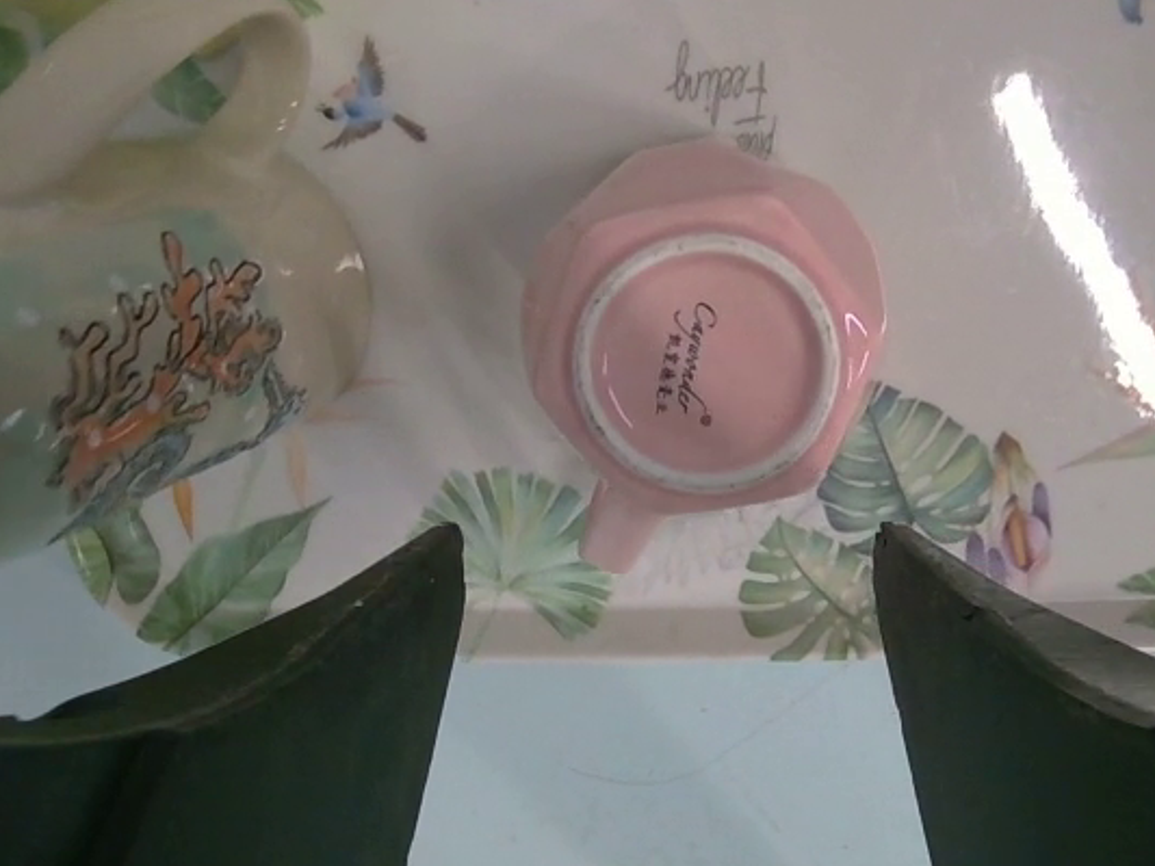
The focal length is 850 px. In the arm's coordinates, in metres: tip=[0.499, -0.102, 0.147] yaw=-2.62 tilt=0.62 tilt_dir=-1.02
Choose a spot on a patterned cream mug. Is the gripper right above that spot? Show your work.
Patterned cream mug: at (174, 284)
Going straight down, the gripper lands at: (670, 521)
Gap right in the image ~ -0.104 m
Gap up in the image ~ 0.044 m
Image right, in the arm's axes = (cos(yaw), sin(yaw)) = (cos(-2.62), sin(-2.62)) = (-0.867, -0.498)
Image up, in the arm's axes = (-sin(yaw), cos(yaw)) = (0.498, -0.867)
Move = gap right * image right + gap up * image up = -0.104 * (-0.867, -0.498) + 0.044 * (0.498, -0.867) = (0.112, 0.014) m
Goal = tip + move = (0.499, -0.102) + (0.112, 0.014) = (0.611, -0.088) m
Length of the move = sqrt(0.112**2 + 0.014**2) = 0.113 m
Lined up (within 0.02 m)? 0.113 >= 0.02, so no
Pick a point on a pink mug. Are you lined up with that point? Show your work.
Pink mug: at (703, 304)
Going straight down, the gripper lands at: (670, 521)
Gap right in the image ~ 0.006 m
Gap up in the image ~ 0.041 m
Image right, in the arm's axes = (cos(yaw), sin(yaw)) = (cos(-2.62), sin(-2.62)) = (-0.867, -0.498)
Image up, in the arm's axes = (-sin(yaw), cos(yaw)) = (0.498, -0.867)
Move = gap right * image right + gap up * image up = 0.006 * (-0.867, -0.498) + 0.041 * (0.498, -0.867) = (0.015, -0.039) m
Goal = tip + move = (0.499, -0.102) + (0.015, -0.039) = (0.514, -0.141) m
Length of the move = sqrt(0.015**2 + (-0.039)**2) = 0.042 m
Lined up (within 0.02 m)? 0.042 >= 0.02, so no
